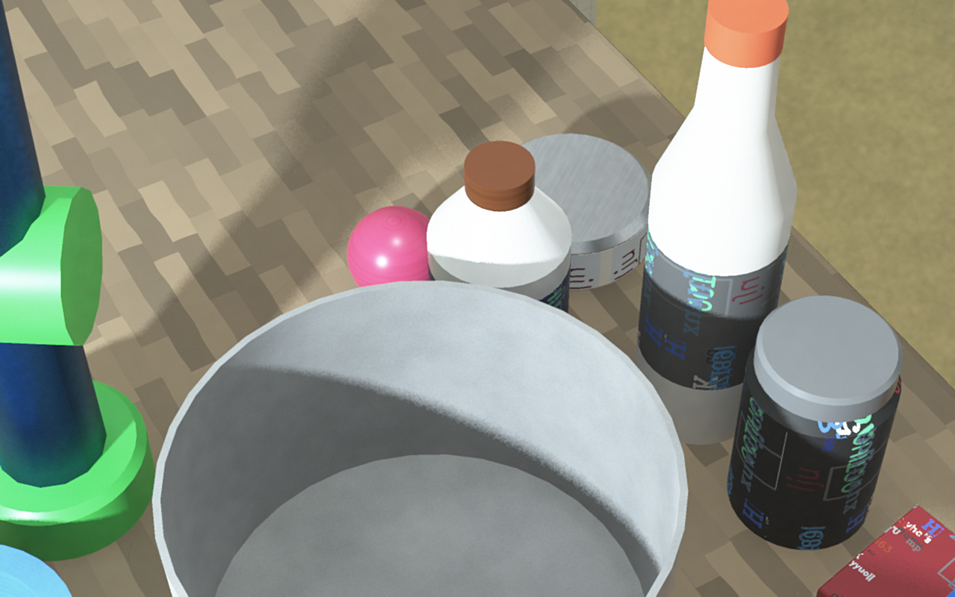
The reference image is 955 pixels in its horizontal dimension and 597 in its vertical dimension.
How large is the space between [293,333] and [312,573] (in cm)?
11.3

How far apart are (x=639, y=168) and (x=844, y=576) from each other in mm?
273

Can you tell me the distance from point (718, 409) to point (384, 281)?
0.171 metres

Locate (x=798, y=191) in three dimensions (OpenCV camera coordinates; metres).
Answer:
(0.373, -0.124, 2.060)

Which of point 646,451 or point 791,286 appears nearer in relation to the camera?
point 646,451

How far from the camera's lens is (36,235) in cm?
66.2

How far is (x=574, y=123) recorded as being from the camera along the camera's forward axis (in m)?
0.964

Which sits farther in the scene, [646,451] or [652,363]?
[652,363]

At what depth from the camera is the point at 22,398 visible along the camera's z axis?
0.716m

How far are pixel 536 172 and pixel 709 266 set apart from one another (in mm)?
180

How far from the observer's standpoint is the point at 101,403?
792 millimetres

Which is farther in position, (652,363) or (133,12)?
(133,12)

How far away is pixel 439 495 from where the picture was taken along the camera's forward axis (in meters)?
0.795

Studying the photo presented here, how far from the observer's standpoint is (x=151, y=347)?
2.819 feet

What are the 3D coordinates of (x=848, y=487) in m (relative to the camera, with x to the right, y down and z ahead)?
(0.155, 0.079, 0.741)

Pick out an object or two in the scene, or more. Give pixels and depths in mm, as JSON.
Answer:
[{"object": "ball", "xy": [389, 247], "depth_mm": 843}]

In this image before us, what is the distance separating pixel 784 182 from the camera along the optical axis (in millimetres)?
717

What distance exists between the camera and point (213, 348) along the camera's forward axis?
2.818ft
